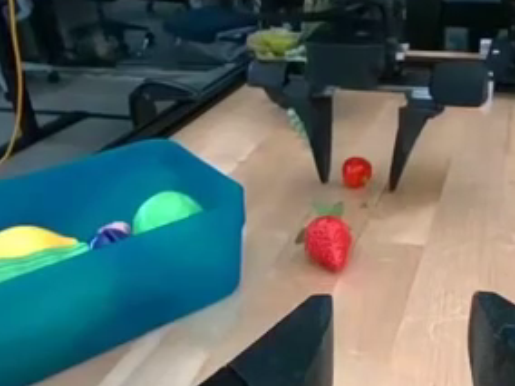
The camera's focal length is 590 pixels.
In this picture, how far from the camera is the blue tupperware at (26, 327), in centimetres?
It's about 28.7 centimetres away.
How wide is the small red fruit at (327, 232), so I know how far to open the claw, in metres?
Best guess: 0.029 metres.
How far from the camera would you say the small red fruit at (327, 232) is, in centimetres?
Its depth is about 37.9 centimetres.
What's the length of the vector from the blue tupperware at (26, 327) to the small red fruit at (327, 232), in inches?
My estimate is 7.0 inches.
